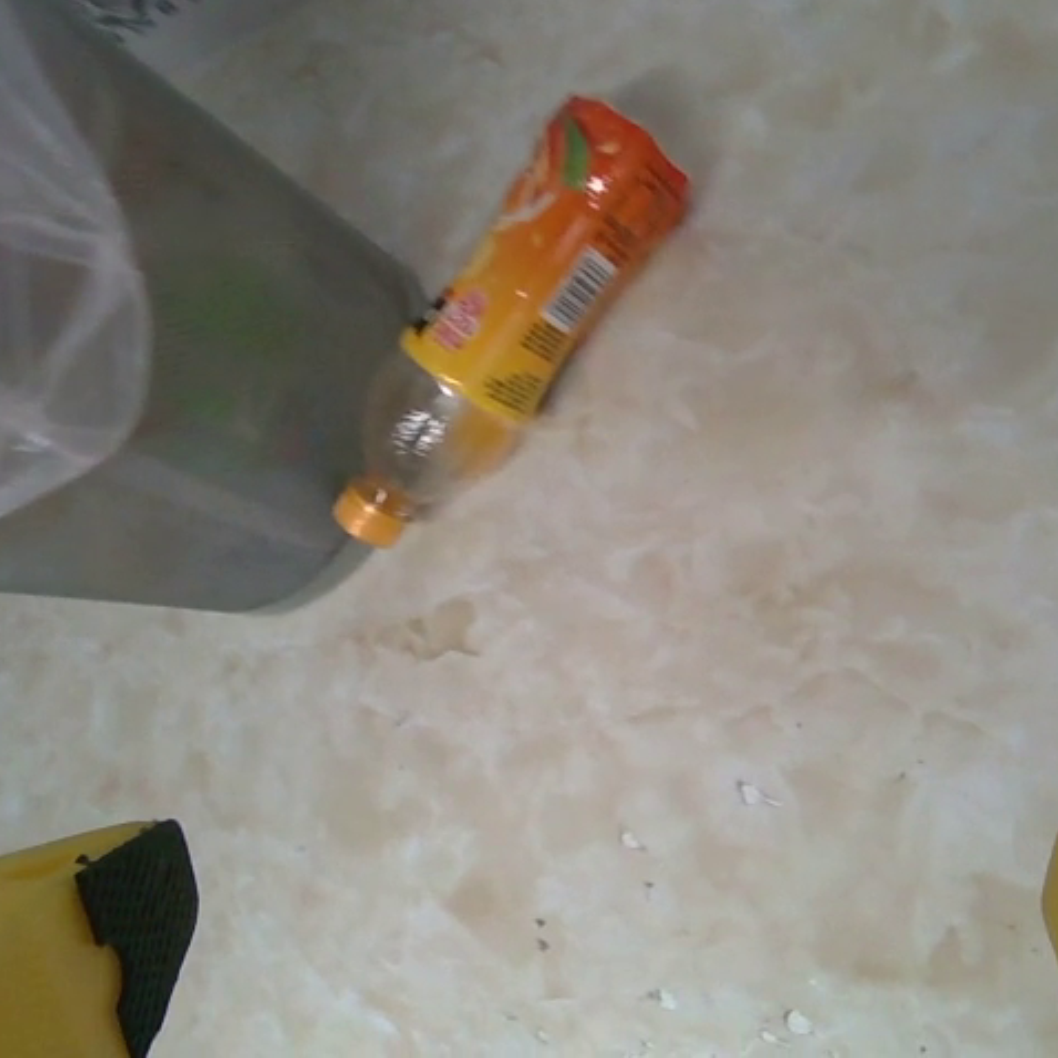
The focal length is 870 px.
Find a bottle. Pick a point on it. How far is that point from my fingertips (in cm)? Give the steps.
Where the fingertips would meet: at (619, 865), depth ≈ 9.3 cm
Bottle: at (596, 200), depth ≈ 33.1 cm
Ahead = object depth − fingertip depth = 33.1 − 9.3 = 23.8 cm
Right of the fingertips ≈ -0.7 cm
Down from the fingertips ≈ -16.3 cm
Total distance = √(ahead² + right² + down²) = √(23.8² + (-0.7)² + (-16.3)²) = 28.9 cm
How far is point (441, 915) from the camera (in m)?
0.359
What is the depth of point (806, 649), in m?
0.306
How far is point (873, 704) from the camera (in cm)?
29.0
